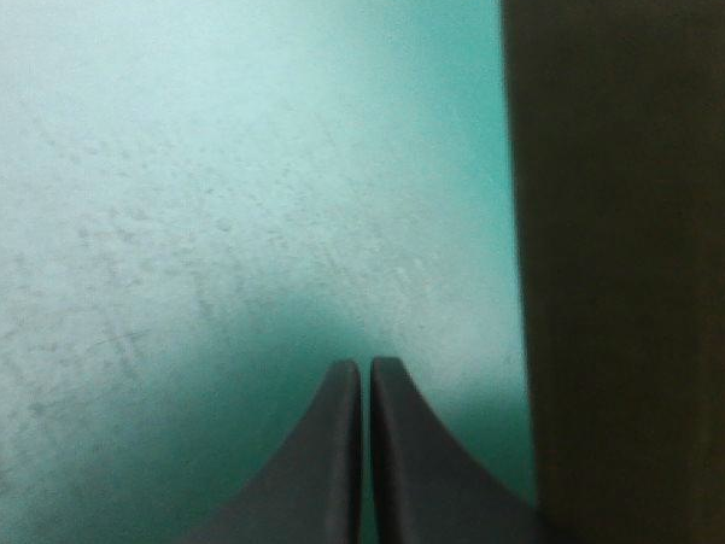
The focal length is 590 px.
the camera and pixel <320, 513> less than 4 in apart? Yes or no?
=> Yes.
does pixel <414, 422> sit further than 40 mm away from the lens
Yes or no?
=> Yes.
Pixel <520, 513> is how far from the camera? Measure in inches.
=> Roughly 2.7 in.
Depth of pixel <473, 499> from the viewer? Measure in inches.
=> Roughly 2.8 in.
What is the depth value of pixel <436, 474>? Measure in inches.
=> Roughly 3.1 in.
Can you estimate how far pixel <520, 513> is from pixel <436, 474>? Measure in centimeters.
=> Roughly 1.2 cm.
